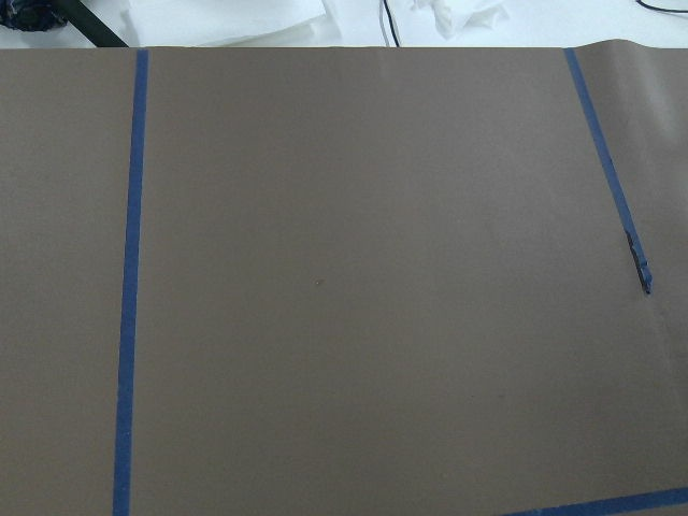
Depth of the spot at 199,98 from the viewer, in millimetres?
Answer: Approx. 421 millimetres.
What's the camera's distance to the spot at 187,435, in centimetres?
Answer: Approx. 32.8 centimetres.
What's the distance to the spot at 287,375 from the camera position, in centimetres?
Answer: Approx. 34.9 centimetres.
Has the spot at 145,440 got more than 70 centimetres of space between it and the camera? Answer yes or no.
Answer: No.
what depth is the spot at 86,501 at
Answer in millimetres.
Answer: Approx. 309 millimetres.
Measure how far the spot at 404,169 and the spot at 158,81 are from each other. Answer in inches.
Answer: Approx. 8.7 inches.
